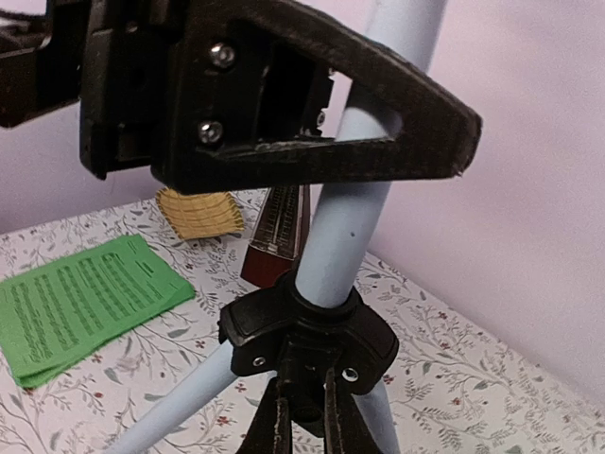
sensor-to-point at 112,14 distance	6.3 cm
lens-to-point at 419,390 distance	38.0 cm
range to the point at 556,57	33.8 cm
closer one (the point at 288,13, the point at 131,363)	The point at 288,13
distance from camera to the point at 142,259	50.2 cm
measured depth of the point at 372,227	9.1 cm
